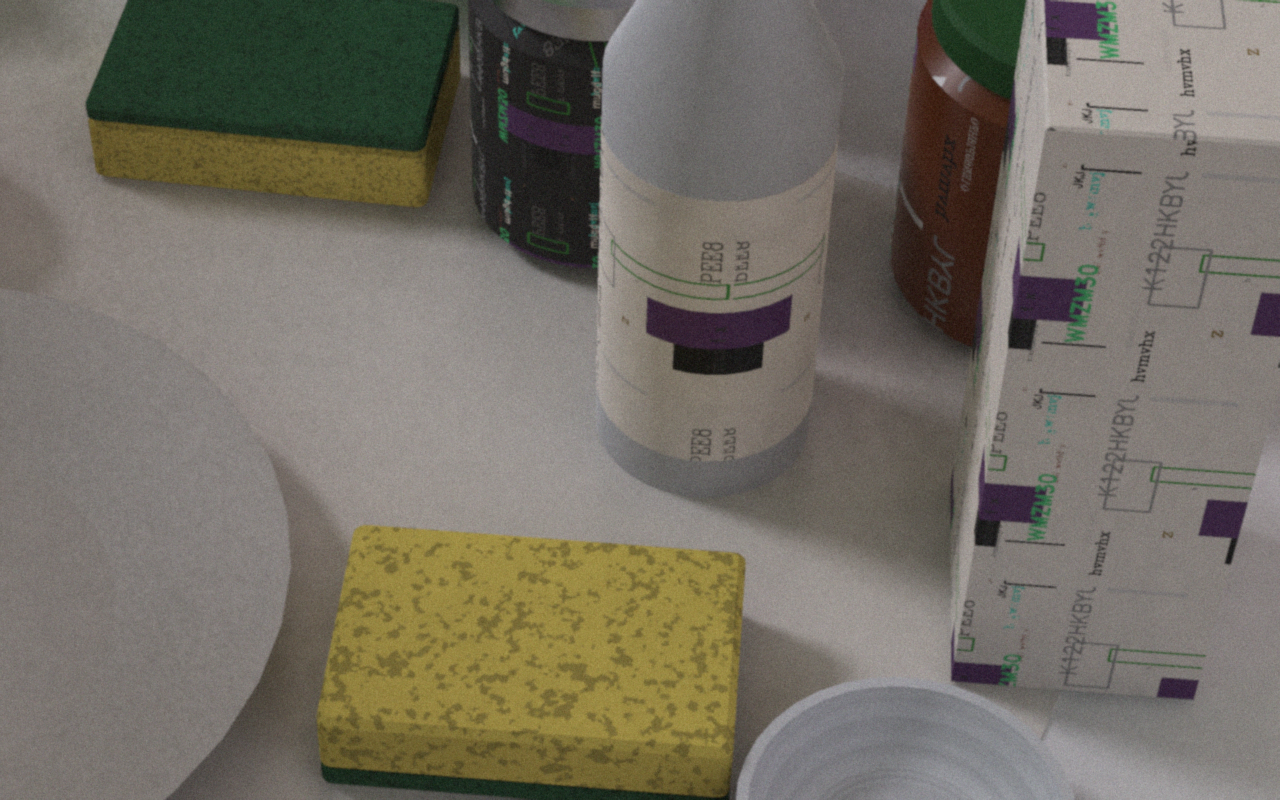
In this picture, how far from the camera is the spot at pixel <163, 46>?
85.1 centimetres.

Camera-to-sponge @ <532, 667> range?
68.8 centimetres.

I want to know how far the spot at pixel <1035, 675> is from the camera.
71.6 centimetres.

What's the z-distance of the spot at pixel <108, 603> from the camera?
72.8 centimetres.

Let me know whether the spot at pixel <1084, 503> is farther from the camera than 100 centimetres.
No.

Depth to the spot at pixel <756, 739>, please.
70.7 centimetres.

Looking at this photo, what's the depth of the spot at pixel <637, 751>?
67.3 centimetres.

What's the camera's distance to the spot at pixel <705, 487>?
76.2 centimetres.

